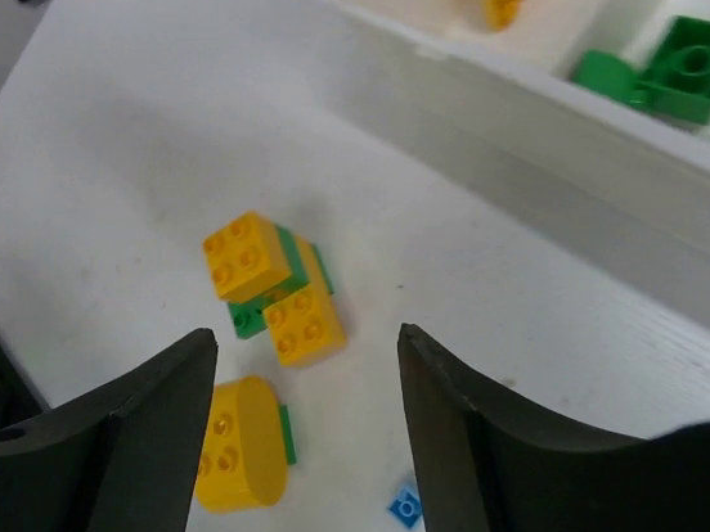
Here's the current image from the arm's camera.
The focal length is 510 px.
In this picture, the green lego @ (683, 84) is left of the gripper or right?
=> right
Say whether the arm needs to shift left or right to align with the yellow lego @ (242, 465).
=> left
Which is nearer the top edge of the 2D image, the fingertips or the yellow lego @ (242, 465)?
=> the fingertips
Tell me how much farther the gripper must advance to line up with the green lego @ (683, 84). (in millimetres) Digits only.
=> 106
